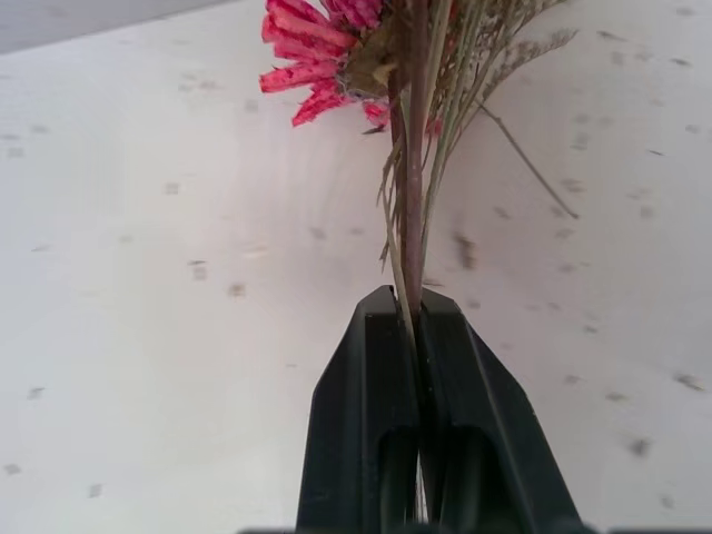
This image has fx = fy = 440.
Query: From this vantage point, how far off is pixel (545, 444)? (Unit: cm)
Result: Seen from the camera, pixel (545, 444) lies at a depth of 6.3 centimeters.
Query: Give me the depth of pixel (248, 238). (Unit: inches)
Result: In camera coordinates, pixel (248, 238) has a depth of 6.0 inches.
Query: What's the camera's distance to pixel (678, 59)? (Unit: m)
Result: From the viewpoint of this photo, pixel (678, 59) is 0.143 meters away.
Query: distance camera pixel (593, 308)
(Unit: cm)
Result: Looking through the camera, pixel (593, 308) is about 13.5 centimeters away.
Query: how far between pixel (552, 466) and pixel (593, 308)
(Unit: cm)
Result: From pixel (552, 466) to pixel (593, 308) it is 8.8 centimeters.
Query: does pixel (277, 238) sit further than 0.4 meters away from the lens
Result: no
